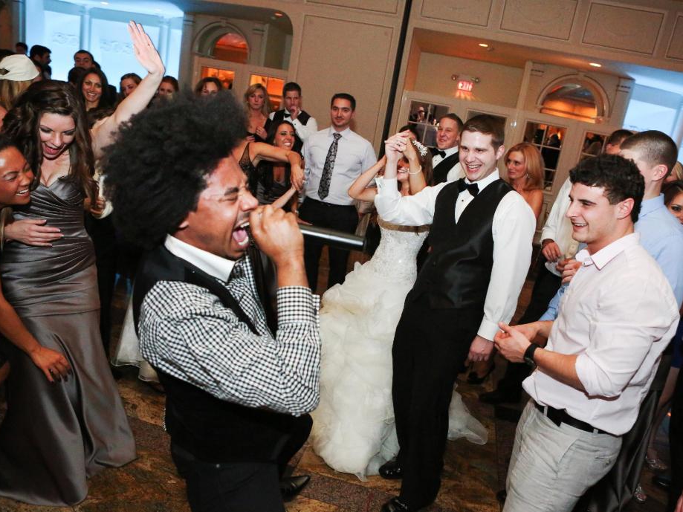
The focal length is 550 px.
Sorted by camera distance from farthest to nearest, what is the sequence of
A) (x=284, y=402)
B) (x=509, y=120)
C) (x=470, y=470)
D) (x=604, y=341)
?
(x=509, y=120) → (x=470, y=470) → (x=604, y=341) → (x=284, y=402)

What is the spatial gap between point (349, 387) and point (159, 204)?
1.77 m

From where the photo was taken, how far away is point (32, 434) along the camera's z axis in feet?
7.04

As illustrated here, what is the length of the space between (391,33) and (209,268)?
715 centimetres

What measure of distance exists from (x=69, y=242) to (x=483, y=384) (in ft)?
8.94

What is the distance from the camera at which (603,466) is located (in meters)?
1.70

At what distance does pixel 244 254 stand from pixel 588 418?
111cm

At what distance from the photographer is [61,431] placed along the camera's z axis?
2.18m

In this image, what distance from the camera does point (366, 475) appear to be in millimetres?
2614

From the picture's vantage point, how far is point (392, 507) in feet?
7.60

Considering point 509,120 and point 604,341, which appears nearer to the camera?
point 604,341

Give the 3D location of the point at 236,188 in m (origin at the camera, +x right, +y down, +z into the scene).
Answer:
(-0.24, -0.15, 1.26)

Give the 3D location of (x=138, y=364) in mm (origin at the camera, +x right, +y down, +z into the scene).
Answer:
(-1173, 627, 3184)

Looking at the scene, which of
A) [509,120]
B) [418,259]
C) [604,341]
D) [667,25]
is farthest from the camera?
[509,120]

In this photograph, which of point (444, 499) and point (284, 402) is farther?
point (444, 499)

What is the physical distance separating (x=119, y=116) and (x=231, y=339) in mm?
1568

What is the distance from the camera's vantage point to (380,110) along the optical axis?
785 centimetres

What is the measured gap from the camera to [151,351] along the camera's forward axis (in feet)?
3.97

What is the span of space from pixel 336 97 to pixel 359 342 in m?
2.62

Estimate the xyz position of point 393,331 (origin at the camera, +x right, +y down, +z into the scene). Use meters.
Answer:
(0.27, 0.39, 2.88)

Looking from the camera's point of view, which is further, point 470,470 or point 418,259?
point 418,259

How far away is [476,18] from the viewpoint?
7.50 meters

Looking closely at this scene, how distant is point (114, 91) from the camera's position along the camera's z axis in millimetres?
6347
